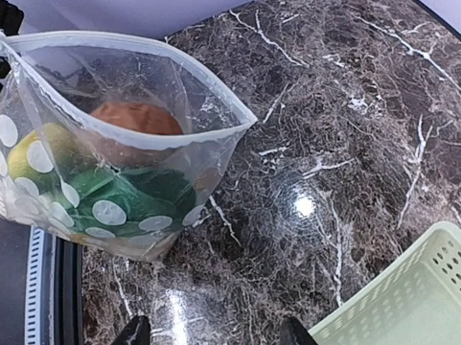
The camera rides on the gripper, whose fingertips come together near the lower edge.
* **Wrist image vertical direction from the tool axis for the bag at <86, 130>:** up
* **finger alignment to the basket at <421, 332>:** right 20.8cm, then down 17.4cm
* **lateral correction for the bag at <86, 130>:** left 8.3cm
